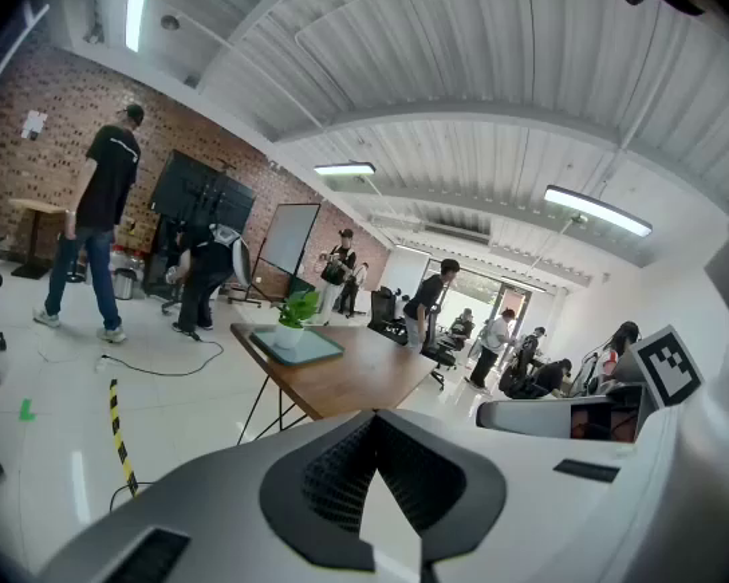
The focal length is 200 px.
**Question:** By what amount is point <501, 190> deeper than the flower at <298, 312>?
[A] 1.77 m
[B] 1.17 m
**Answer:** A

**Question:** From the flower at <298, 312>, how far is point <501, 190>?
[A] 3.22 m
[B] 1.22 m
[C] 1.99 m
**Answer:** A

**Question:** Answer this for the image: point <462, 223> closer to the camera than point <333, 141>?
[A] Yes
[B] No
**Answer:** B

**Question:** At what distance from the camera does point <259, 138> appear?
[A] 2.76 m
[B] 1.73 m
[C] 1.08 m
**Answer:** A

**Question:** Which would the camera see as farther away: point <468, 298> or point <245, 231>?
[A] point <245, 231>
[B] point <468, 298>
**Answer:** B

